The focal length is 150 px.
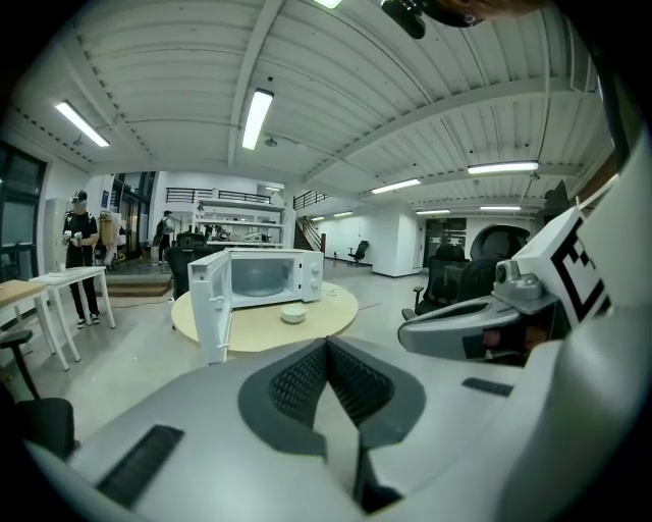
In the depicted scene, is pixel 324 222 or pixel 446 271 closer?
pixel 446 271

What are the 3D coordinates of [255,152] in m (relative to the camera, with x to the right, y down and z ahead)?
(-1.461, -2.314, 2.693)

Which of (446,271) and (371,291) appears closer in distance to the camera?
(446,271)

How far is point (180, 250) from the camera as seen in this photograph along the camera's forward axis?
3.784 feet

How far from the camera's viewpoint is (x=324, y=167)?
325.9 cm

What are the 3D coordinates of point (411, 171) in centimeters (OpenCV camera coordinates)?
(210.0, -218.9, 314.2)

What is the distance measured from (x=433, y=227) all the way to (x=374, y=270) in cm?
309.3

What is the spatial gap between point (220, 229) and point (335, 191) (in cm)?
357.1

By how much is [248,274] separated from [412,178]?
3.510 meters

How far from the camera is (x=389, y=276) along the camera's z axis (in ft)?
18.534

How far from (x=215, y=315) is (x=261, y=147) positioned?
11.293 ft

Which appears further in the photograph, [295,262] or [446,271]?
[446,271]

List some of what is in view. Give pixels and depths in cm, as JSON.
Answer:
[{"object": "bowl", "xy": [292, 315], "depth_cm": 53.8}]

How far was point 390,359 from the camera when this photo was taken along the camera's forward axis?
63 mm

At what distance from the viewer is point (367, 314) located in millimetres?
2522

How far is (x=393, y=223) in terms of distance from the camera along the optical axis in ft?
17.364

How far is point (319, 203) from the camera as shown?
601.1 centimetres

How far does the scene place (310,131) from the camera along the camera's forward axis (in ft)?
6.967
